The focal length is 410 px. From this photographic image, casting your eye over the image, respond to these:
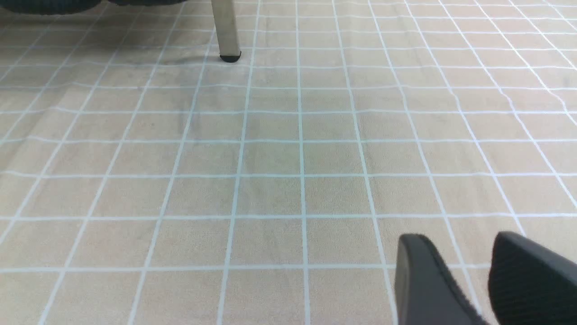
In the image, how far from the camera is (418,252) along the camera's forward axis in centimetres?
10.6

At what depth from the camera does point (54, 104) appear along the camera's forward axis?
380 millimetres

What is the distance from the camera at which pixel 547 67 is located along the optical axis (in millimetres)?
431

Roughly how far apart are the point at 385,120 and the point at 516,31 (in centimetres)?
25.1

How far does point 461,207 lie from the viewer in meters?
0.296

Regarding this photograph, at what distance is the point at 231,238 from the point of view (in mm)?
276

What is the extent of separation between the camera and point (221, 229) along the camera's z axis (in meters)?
0.281

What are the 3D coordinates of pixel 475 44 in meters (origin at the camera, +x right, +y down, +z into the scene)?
(0.212, -0.136, 0.465)

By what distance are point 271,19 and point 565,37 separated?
1.143 ft

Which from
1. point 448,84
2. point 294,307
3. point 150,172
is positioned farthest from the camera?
point 448,84

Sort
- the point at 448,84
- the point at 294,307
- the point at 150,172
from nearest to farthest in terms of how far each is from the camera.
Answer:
the point at 294,307 < the point at 150,172 < the point at 448,84

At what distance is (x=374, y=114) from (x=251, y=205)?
0.496 ft

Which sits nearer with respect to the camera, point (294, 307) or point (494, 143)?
point (294, 307)

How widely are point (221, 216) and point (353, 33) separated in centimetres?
30.1

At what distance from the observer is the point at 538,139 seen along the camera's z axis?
35.0 cm

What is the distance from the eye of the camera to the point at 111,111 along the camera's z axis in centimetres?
37.0

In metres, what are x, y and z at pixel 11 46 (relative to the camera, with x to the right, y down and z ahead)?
(-0.311, -0.133, 0.459)

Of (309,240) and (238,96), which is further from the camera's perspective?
(238,96)

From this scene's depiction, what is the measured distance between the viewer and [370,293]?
249 mm

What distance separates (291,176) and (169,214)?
95 mm

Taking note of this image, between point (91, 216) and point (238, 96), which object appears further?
point (238, 96)

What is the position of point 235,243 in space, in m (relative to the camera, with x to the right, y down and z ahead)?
(-0.035, 0.052, 0.274)

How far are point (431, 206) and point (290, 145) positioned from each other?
0.121m
